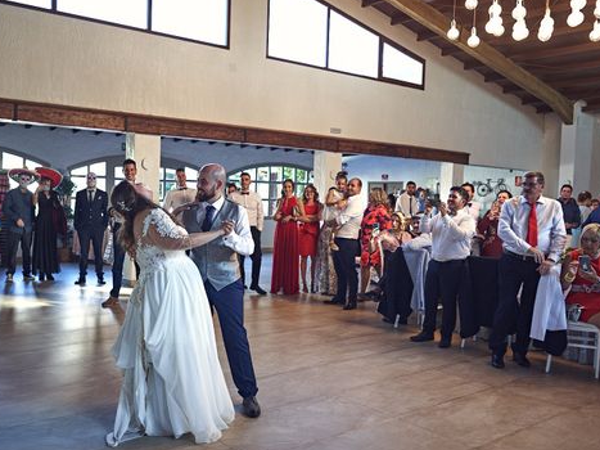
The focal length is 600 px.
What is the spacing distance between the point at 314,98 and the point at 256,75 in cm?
133

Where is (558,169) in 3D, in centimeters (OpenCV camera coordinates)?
(624, -135, 1485)

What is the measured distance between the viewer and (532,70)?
1308cm

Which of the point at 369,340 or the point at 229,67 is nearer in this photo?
the point at 369,340

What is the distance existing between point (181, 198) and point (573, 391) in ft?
14.6

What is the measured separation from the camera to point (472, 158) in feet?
44.6

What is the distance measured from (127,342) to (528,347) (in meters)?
3.81

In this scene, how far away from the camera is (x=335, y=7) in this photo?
36.6ft

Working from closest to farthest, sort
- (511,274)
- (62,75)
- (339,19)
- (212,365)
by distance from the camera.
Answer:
(212,365) < (511,274) < (62,75) < (339,19)

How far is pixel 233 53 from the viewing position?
9.58 metres

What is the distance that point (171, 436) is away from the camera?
129 inches

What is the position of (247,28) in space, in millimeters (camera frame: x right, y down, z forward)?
(-864, -3192, 9737)

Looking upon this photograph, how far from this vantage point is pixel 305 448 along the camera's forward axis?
3.22m

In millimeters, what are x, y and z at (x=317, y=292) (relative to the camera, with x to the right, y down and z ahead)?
(252, 967, 8578)

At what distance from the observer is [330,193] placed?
7901 millimetres

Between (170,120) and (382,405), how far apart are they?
20.5 ft

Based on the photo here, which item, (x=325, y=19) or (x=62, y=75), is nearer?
(x=62, y=75)

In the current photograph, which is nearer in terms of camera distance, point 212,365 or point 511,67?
point 212,365

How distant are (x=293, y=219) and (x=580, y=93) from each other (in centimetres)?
879

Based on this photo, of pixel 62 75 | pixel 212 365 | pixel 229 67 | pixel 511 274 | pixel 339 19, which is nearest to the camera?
pixel 212 365

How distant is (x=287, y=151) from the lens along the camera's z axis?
16073 mm

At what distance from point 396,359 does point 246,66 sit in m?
6.18

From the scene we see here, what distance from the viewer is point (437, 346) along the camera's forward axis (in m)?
5.70
